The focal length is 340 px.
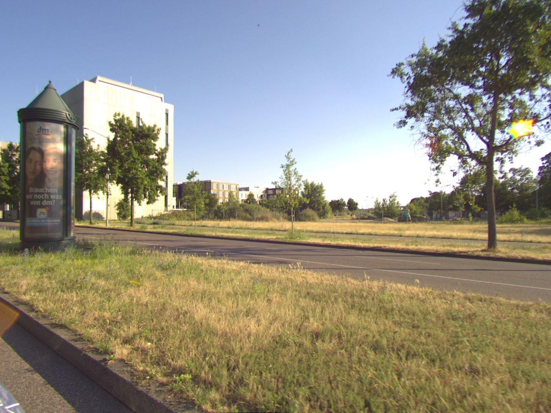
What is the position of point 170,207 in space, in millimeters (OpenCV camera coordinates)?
(-21766, 109, 70245)

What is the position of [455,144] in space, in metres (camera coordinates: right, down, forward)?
(9.59, -3.25, 18.97)

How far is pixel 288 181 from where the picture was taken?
21.1 meters

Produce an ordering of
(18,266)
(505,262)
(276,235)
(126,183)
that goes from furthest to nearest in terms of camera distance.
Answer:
(126,183)
(276,235)
(505,262)
(18,266)

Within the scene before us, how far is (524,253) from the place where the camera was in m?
13.4

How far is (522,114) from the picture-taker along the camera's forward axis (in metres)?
14.0

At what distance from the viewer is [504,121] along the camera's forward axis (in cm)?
1585

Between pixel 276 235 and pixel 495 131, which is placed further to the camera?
pixel 276 235

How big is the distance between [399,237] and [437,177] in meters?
5.15

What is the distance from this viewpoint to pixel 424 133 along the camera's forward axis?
17.9 meters

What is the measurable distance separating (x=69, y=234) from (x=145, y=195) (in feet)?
70.6

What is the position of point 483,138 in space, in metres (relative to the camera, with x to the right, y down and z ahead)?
(8.52, -2.71, 14.62)

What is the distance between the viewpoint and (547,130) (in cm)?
1336

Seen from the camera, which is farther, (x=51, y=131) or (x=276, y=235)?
(x=276, y=235)

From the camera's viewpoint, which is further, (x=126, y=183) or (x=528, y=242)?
(x=126, y=183)

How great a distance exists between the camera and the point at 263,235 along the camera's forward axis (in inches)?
963

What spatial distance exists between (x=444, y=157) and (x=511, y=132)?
3.09 metres

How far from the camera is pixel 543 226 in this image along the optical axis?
40.8m

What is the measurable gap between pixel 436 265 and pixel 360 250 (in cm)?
556

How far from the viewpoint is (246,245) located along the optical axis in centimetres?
1830

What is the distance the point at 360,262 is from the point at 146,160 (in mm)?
27300

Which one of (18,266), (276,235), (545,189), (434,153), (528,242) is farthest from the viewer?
(545,189)

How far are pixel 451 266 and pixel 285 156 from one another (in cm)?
1218
